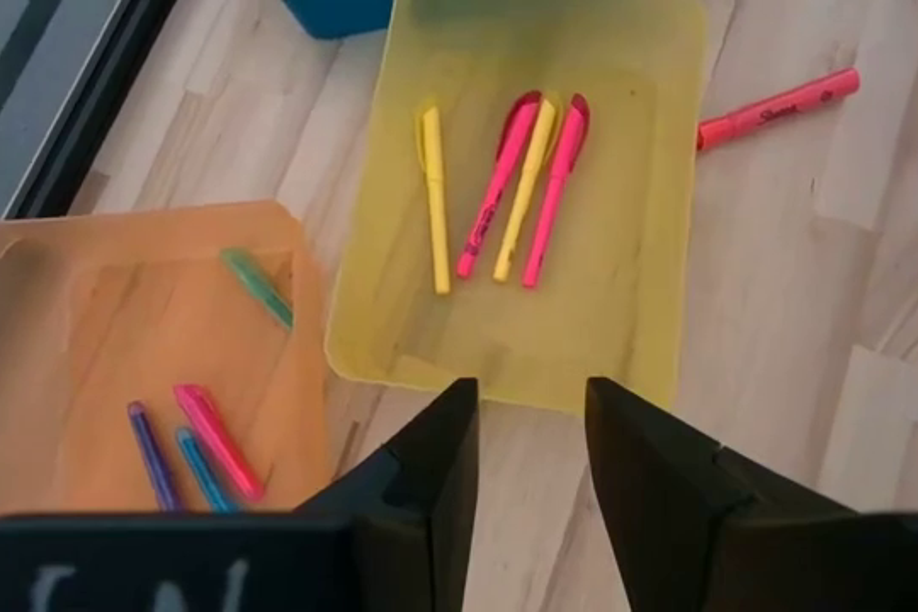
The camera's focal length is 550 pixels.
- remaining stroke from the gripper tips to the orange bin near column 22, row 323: 8 inches
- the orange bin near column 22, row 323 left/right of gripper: left
